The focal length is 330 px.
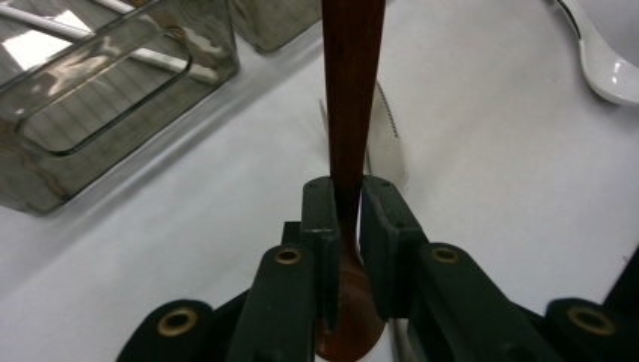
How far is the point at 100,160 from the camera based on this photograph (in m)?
0.18

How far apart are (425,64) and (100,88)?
0.728ft

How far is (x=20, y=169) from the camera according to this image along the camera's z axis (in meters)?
0.15

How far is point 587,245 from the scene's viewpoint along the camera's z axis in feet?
0.64

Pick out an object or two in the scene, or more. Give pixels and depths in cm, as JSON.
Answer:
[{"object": "wooden spoon", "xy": [350, 91], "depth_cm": 7.5}]

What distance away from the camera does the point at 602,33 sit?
26.2 centimetres

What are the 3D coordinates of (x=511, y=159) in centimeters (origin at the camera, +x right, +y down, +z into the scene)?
(12.7, -1.5, 21.4)

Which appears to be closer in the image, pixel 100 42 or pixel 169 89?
pixel 100 42

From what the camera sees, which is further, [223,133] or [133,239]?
[223,133]

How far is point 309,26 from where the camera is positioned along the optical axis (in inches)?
9.38

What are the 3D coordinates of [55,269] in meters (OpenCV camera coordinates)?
(-0.138, 0.046, 0.169)

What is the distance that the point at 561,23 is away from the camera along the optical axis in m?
0.26

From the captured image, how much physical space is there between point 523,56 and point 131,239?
296 mm

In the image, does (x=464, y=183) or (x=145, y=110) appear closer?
(x=145, y=110)

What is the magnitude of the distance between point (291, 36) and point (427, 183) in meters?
0.14

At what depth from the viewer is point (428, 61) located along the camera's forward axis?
0.24 metres

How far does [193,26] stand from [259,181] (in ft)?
0.29

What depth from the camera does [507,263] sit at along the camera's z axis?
18.8cm
